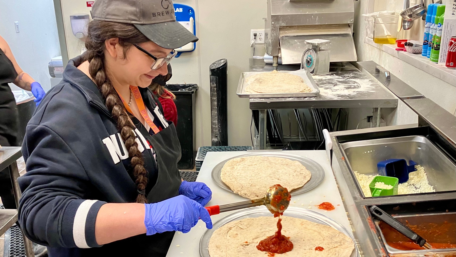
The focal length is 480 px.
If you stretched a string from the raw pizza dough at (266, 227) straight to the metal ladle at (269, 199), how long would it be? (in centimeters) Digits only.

10.4

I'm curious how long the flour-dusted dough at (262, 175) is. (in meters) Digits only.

0.313

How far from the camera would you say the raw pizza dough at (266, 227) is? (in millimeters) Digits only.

1425

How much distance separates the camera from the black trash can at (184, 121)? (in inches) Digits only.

132.8

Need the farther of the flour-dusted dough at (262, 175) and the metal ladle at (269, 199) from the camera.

flour-dusted dough

